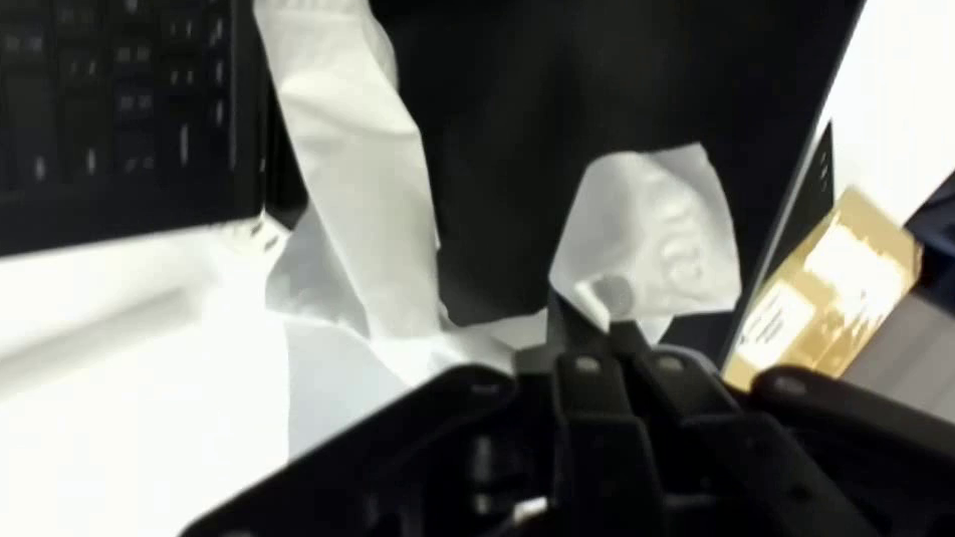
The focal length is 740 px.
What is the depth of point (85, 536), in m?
0.39
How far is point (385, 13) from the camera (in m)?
0.25
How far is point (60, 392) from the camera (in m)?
0.34
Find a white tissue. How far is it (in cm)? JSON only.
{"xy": [646, 259], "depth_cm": 15.2}
